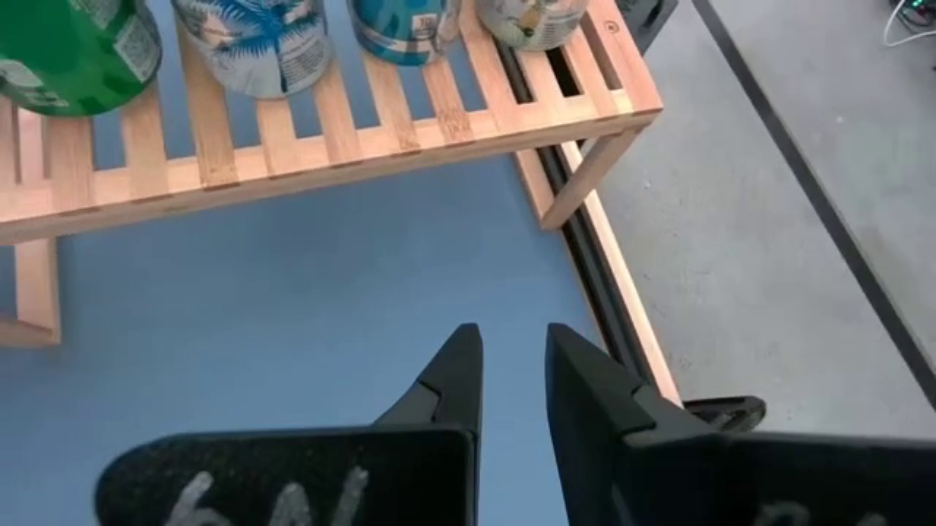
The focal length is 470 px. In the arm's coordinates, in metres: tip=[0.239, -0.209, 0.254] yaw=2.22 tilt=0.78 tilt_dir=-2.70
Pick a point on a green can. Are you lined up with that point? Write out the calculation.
Green can: pixel (79, 44)
Where the gripper would land if lowered vertically: (419, 424)
Gap right in the picture ≈ -0.145 m
Gap up in the picture ≈ 0.110 m
Picture right, in the arm's axes = (cos(yaw), sin(yaw)) = (cos(2.22), sin(2.22)) = (-0.605, 0.797)
Picture up, in the arm's axes = (-sin(yaw), cos(yaw)) = (-0.797, -0.605)
Move = gap right × picture right + gap up × picture up = -0.145 × (-0.605, 0.797) + 0.110 × (-0.797, -0.605) = (0.000, -0.182) m
Target = tip + move = (0.239, -0.209) + (0.000, -0.182) = (0.239, -0.391) m
Distance to move = √(0.000² + (-0.182)²) = 0.182 m
Lined up (within 0.02 m)? 0.182 ≥ 0.02, so no
